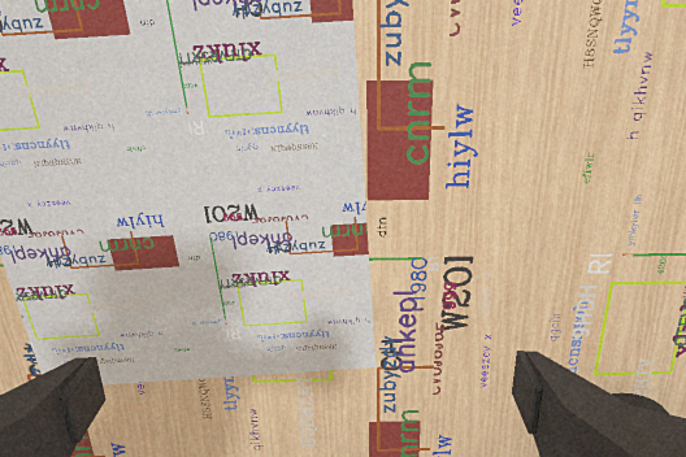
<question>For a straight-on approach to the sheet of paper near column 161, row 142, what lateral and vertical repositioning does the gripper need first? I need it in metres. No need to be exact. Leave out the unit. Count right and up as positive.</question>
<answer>-0.09, 0.01</answer>
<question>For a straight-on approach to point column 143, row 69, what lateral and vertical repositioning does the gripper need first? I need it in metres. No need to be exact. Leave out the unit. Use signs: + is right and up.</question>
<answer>-0.09, 0.05</answer>
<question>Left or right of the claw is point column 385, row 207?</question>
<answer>right</answer>
